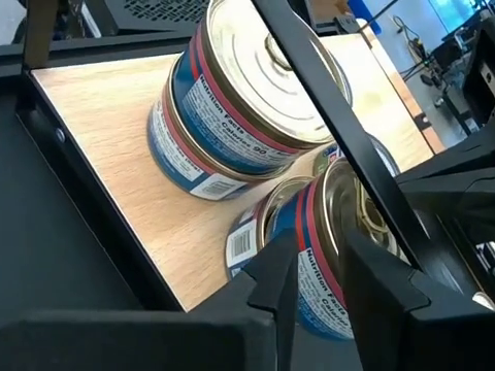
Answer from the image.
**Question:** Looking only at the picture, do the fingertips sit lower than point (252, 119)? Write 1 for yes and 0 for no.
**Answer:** 1.

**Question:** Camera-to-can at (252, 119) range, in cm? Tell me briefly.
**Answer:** Around 13.6 cm.

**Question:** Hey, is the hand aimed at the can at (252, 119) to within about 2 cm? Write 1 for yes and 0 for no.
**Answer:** 0

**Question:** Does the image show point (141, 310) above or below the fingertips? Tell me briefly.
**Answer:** Point (141, 310) appears below the fingertips in the image.

